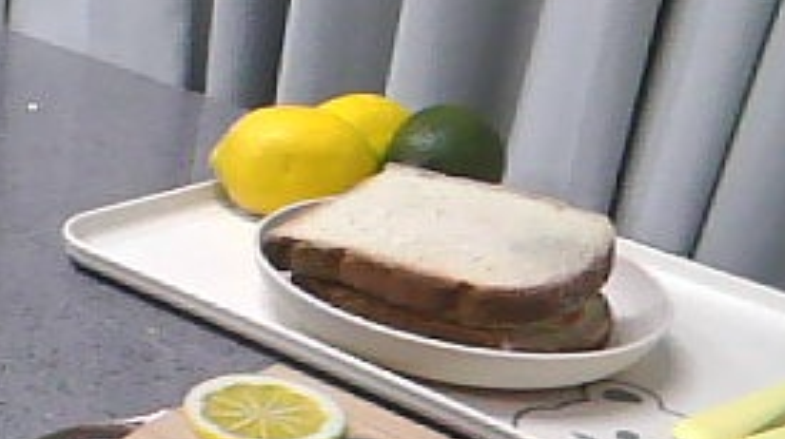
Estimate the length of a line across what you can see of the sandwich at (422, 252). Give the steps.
Physical size: about 14.8 cm
Endpoints: (278, 222), (603, 290)
Apparent size = sqrt((603 - 278)^2 + (290 - 222)^2) = 332 px
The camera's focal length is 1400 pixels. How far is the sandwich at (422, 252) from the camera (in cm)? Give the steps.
Distance from the camera = focal length * physical size / apparent size = 1400 * 14.8 / 332 = 62.4 cm
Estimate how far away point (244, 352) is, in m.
0.603
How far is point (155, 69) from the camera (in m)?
1.057
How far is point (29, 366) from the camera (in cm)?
56.5
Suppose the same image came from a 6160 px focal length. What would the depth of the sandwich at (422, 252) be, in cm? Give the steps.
Distance from the camera = focal length * physical size / apparent size = 6160 * 14.8 / 332 = 274.6 cm
